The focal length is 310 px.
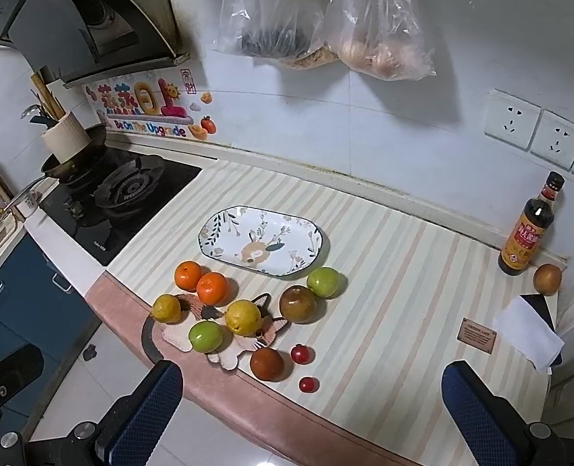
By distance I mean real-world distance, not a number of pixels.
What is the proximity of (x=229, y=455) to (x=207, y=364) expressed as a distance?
81.2 centimetres

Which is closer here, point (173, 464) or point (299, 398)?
point (299, 398)

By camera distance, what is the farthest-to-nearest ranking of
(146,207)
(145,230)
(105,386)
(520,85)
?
(105,386)
(146,207)
(145,230)
(520,85)

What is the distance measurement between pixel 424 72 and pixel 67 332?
178.8 cm

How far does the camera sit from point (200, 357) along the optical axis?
0.519 metres

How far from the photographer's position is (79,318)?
4.477 feet

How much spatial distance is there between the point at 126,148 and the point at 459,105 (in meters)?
1.190

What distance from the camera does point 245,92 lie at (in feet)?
2.329

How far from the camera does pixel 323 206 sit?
2.410 feet

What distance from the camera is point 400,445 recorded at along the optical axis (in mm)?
369

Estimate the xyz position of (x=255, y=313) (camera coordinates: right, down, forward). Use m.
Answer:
(-0.054, 0.134, 0.516)

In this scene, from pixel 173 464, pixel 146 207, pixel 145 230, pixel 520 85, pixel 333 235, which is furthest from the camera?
pixel 173 464

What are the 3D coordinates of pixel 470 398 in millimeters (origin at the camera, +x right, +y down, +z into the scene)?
(59, 52, 78)

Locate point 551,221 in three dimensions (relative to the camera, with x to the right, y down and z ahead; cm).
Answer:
(46.8, -4.0, 41.5)

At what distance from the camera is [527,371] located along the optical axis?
15.68 inches

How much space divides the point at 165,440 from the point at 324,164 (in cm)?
125.3

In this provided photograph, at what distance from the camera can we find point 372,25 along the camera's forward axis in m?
0.357

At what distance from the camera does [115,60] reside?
71.2cm

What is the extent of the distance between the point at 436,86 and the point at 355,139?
0.222 meters

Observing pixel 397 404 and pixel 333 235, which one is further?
pixel 333 235

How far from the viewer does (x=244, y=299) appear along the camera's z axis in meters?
0.538

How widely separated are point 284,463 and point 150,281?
0.873 metres

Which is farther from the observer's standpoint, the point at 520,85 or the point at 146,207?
the point at 146,207
